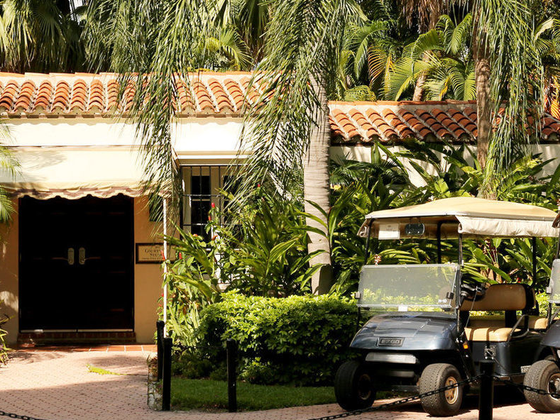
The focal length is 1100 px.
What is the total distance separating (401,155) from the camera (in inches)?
618

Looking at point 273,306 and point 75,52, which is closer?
point 273,306

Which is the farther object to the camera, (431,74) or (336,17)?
(431,74)

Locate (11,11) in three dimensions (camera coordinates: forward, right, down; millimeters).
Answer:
(23000, -5744, -4257)

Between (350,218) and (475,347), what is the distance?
3.09m

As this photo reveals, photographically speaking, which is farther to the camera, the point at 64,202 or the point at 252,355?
the point at 64,202

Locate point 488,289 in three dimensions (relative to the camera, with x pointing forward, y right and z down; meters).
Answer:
(11.94, 2.18, 0.84)

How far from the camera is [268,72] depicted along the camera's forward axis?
38.1 feet

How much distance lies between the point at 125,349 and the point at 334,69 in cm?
585

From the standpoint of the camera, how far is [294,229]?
13145mm

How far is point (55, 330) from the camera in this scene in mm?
16878

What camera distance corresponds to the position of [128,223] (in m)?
17.4

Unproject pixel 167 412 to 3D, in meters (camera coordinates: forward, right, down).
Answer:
(10.60, -1.09, 1.95)

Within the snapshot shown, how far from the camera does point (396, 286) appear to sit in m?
11.2

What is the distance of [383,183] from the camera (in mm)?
14865

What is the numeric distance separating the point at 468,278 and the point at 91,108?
19.5 feet

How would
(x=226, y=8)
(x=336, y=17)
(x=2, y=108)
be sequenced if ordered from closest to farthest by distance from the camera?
(x=336, y=17), (x=2, y=108), (x=226, y=8)

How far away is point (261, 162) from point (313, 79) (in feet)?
4.32

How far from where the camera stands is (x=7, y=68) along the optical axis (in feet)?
77.4

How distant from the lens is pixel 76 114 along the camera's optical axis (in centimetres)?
1588

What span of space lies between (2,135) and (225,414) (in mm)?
6782

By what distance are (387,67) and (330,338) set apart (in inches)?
468

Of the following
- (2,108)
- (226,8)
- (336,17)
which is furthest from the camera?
(226,8)
